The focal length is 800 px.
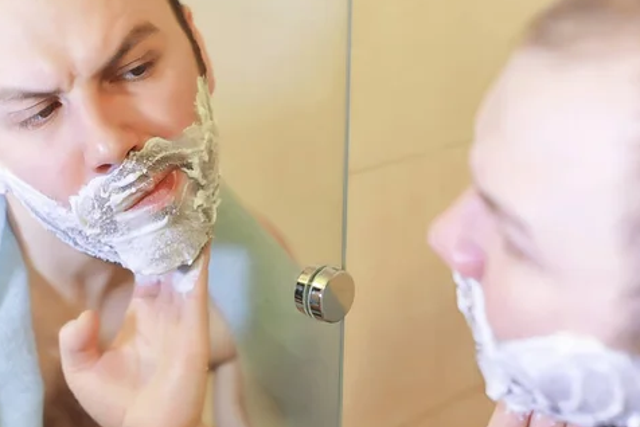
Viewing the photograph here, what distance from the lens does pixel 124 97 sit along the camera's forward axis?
22.7 inches

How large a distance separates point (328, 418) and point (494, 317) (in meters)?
0.36

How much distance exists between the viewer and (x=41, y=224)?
1.93 ft

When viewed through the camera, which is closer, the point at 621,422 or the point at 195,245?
the point at 621,422

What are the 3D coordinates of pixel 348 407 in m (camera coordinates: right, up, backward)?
(0.03, -0.20, -0.84)

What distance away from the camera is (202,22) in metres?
0.63

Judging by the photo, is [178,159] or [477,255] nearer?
[477,255]

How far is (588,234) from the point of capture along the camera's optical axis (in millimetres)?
423

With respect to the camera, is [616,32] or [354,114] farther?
[354,114]

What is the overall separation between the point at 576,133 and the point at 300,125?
0.34 m

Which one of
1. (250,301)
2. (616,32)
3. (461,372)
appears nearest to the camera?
(616,32)

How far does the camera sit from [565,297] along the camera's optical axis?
44 cm

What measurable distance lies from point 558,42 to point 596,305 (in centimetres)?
14

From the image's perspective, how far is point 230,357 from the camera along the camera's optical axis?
2.34 feet

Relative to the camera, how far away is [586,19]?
425 millimetres

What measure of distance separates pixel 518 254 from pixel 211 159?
11.4 inches

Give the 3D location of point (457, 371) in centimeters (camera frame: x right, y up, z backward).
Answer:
(11, -12, -62)

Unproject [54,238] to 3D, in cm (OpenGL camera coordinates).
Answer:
(-20, -2, -60)

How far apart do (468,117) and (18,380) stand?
38 cm

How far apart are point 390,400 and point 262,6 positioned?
41cm

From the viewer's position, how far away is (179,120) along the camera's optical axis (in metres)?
0.62

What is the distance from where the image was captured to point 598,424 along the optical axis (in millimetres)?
465

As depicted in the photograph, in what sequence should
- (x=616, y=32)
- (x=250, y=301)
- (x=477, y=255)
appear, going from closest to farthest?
(x=616, y=32) → (x=477, y=255) → (x=250, y=301)
